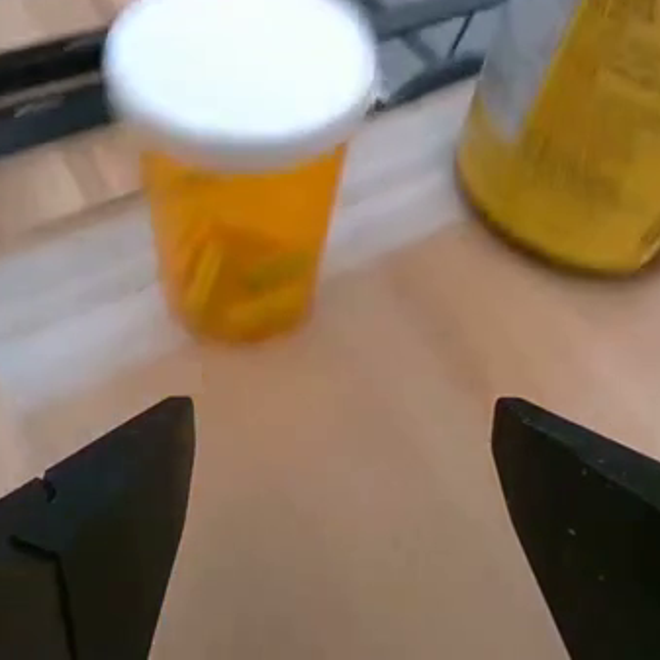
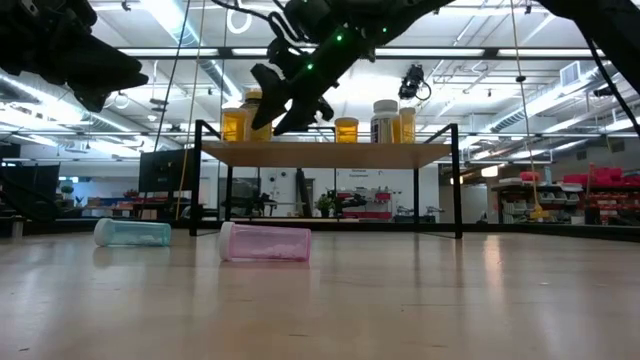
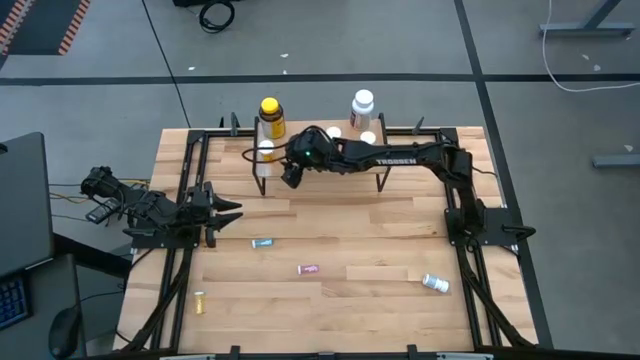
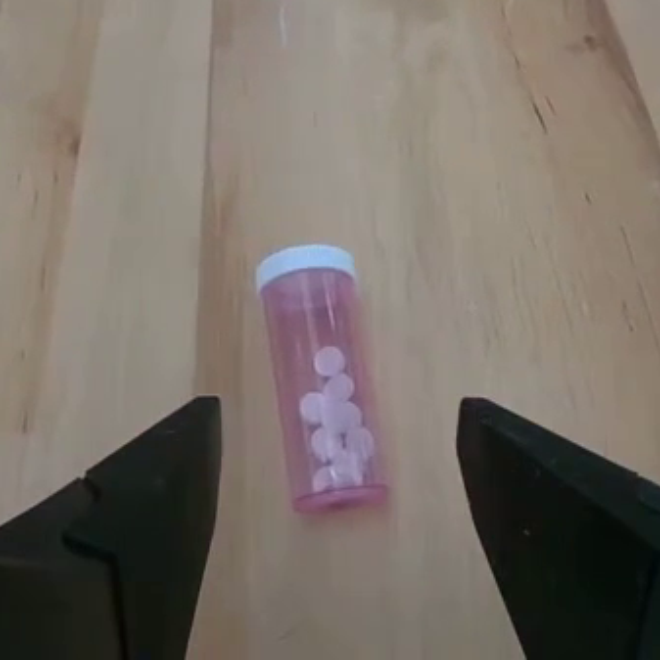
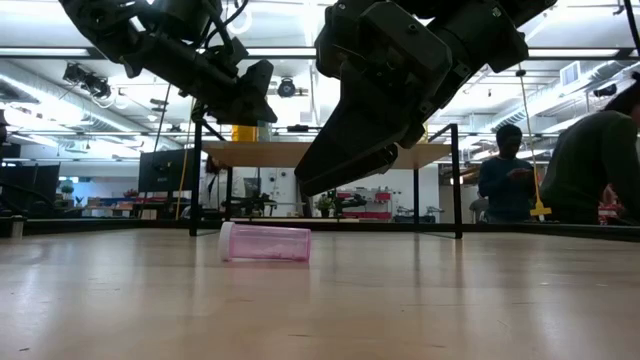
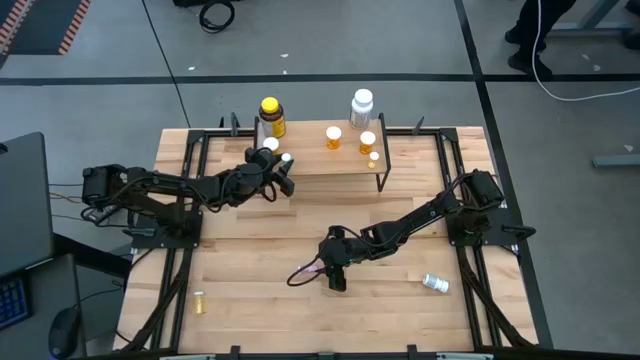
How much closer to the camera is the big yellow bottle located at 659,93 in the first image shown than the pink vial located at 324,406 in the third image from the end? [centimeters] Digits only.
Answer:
4.2
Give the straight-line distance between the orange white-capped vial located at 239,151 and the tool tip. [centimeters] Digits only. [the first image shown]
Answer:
4.8
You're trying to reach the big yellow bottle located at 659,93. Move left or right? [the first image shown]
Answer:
right
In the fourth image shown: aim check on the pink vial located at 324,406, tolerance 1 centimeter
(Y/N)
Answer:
N
